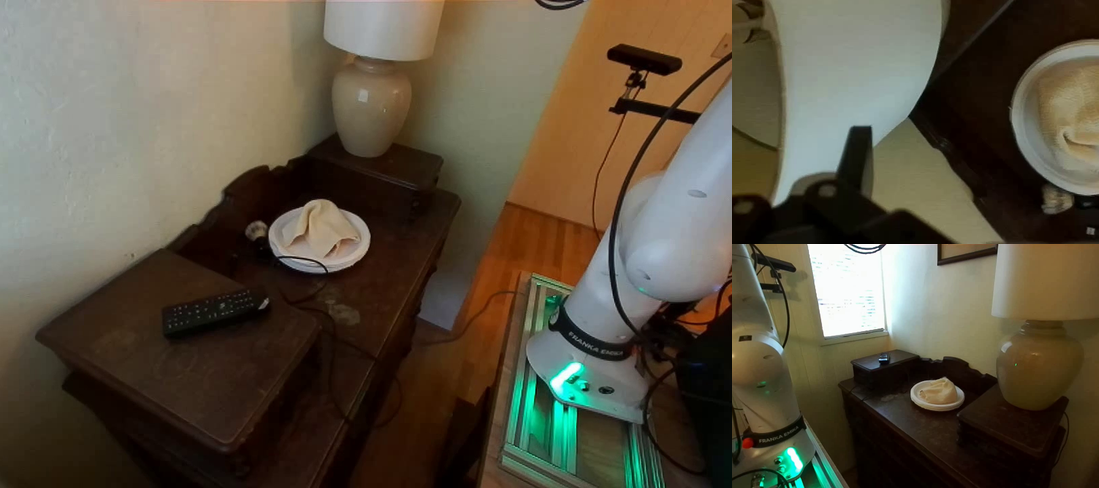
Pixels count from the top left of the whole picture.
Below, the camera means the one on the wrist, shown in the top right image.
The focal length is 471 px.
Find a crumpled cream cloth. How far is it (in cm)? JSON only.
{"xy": [1089, 108], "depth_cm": 73.1}
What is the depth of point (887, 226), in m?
0.09
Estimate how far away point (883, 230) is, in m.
0.09
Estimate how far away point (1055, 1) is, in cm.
75.4
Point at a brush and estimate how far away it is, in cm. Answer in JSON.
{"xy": [1057, 201], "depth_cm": 80.1}
